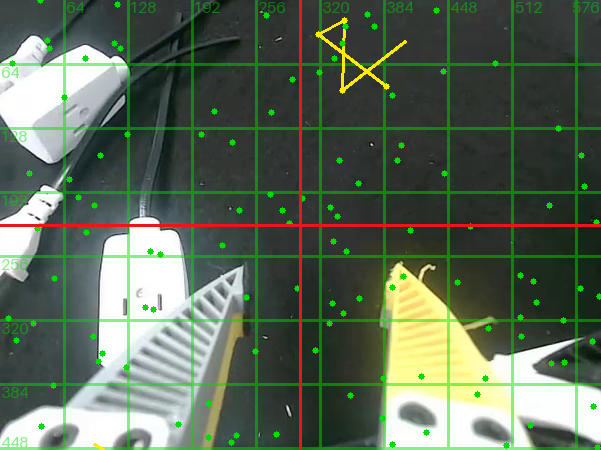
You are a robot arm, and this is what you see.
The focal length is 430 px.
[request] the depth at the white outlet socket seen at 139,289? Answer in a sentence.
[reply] The image puts the white outlet socket seen at 139,289 at a depth of 163 mm.
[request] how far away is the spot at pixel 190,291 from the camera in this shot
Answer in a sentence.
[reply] The spot at pixel 190,291 sits 183 mm from the camera.
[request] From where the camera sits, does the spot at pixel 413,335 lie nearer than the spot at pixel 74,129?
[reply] yes
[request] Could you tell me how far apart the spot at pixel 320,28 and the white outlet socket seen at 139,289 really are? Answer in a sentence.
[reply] Going straight from the spot at pixel 320,28 to the white outlet socket seen at 139,289 covers 193 mm.
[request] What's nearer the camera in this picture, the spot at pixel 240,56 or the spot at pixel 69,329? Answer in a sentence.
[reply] Between the spot at pixel 240,56 and the spot at pixel 69,329, the lens is nearest to the spot at pixel 69,329.
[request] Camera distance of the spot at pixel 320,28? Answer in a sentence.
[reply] The scene depth at the spot at pixel 320,28 is 265 mm.
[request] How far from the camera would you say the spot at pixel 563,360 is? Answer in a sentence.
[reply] Measured from the camera, the spot at pixel 563,360 is 100 mm away.
